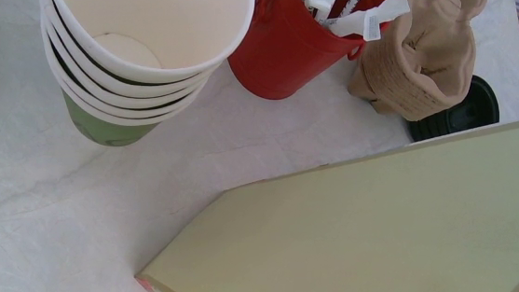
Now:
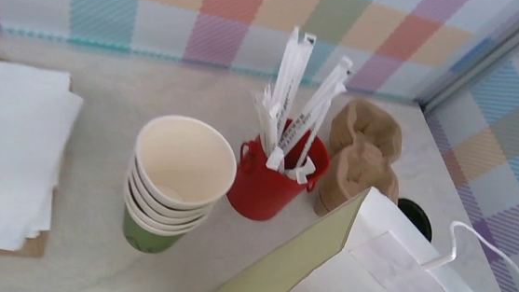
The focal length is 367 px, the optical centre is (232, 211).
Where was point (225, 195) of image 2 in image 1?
[227, 57]
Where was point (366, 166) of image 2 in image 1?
[435, 22]
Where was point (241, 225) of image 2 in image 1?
[247, 105]
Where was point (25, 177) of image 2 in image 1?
out of view
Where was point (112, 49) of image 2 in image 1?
out of view
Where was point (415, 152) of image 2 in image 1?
[486, 8]
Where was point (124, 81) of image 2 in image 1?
out of view
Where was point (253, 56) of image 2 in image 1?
out of view
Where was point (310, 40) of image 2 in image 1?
out of view
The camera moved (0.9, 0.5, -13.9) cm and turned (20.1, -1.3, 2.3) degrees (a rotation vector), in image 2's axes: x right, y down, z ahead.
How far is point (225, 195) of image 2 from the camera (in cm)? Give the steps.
Match in image 1: (227, 57)
Lens distortion: small
With the camera's turn undone = (227, 57) rotated by (-20.1, 1.3, -2.3) degrees = (232, 194)
Parallax in x = 232 - 225 = 7 px, too small to triangulate
Depth by eye ≈ 52.0 cm
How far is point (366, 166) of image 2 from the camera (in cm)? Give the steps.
Match in image 1: (435, 22)
Lens distortion: small
With the camera's turn undone = (435, 22) rotated by (-20.1, 1.3, -2.3) degrees = (419, 157)
Parallax in x = 419 - 366 = 53 px
Pixels from centre = 419 - 232 = 187 px
Depth = (focal length × move right - pixels from centre × move ahead) / parallax = (367 × 0.9 - 187 × (-13.9)) / 53 = (330.3 - (-2599.3)) / 53 = 2929.6 / 53 = 55.3 cm
